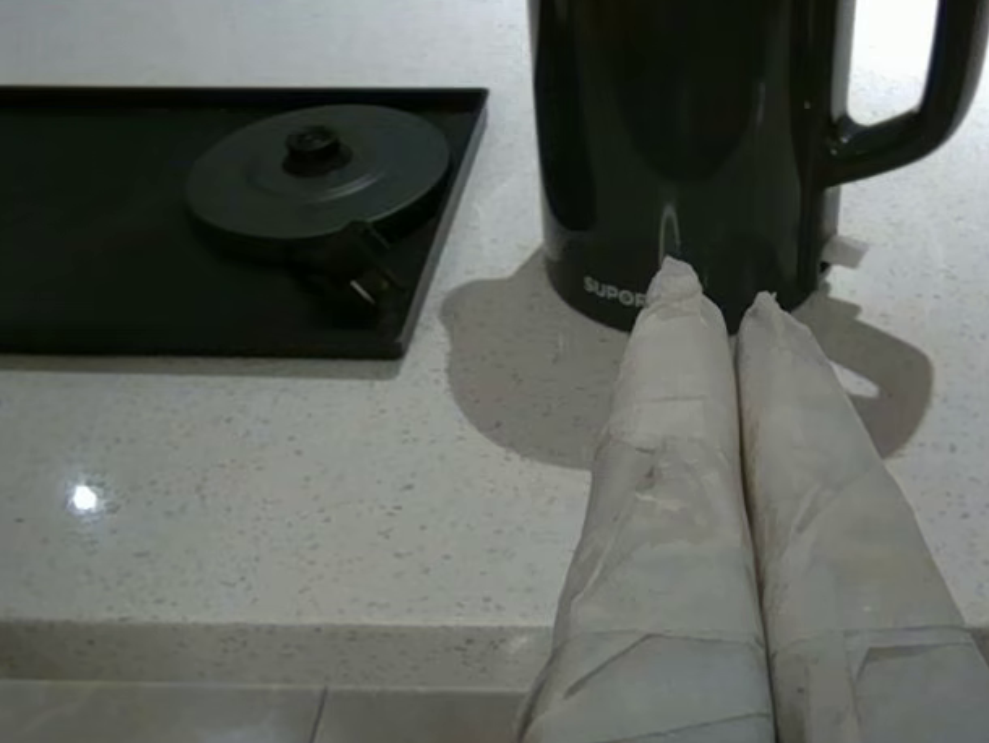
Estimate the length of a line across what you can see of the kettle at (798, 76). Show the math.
Physical span ~ 17.3 cm
Endpoints: (532, 76), (976, 76)
Span in the image = 976 - 532 = 444 px
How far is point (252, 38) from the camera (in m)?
0.722
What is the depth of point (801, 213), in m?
0.440
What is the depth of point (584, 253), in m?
0.454
